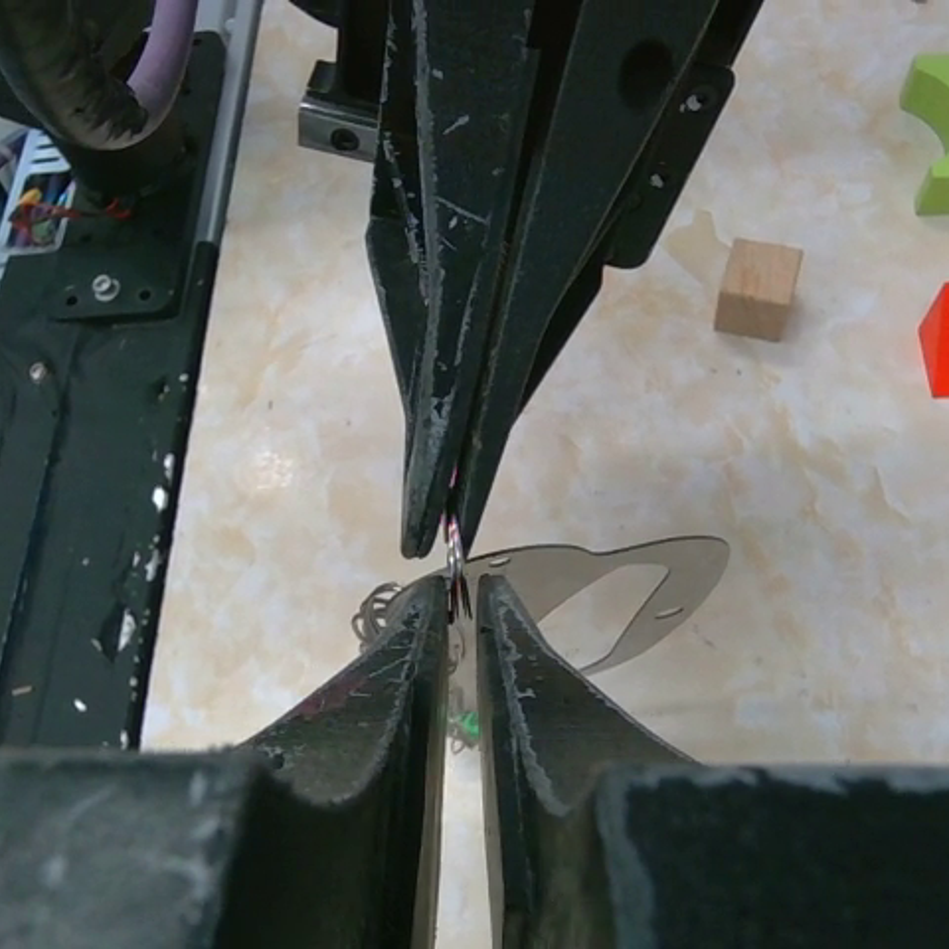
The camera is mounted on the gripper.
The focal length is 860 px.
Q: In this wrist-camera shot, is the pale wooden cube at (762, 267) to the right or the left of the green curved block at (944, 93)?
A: left
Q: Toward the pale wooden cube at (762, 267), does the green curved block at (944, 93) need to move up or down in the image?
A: down
